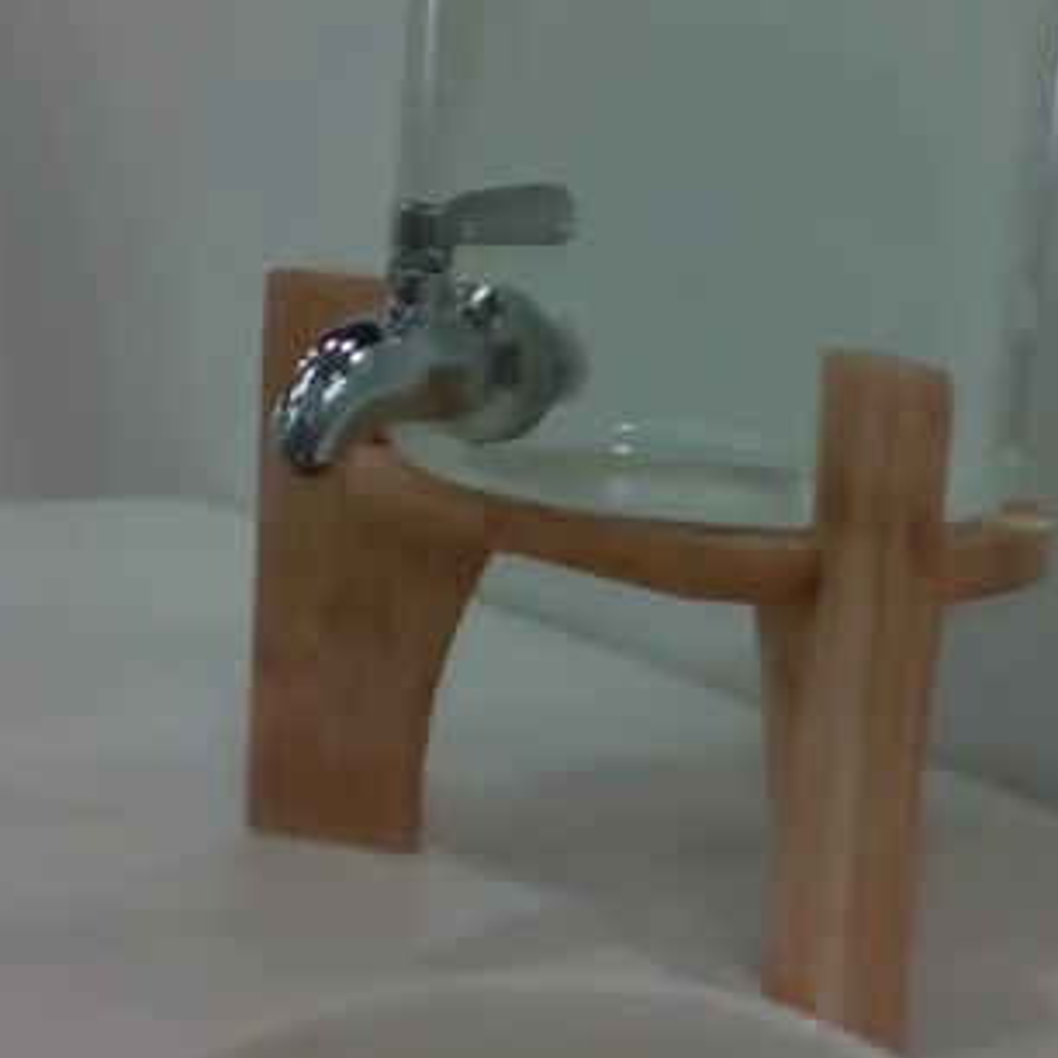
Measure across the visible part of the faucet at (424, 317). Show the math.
Real size: about 4.5 cm
Endpoints: (406, 205), (441, 424)
Size in pixels = sqrt((441 - 406)^2 + (424 - 205)^2) = 222 px
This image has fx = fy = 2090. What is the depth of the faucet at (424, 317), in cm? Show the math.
Distance from the camera = focal length * real size / size in pixels = 2090 * 4.5 / 222 = 42.4 cm
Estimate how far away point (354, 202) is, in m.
0.86
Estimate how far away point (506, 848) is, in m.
0.54
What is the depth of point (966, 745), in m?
0.64
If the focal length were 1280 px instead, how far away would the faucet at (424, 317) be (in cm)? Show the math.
Distance from the camera = focal length * real size / size in pixels = 1280 * 4.5 / 222 = 25.9 cm
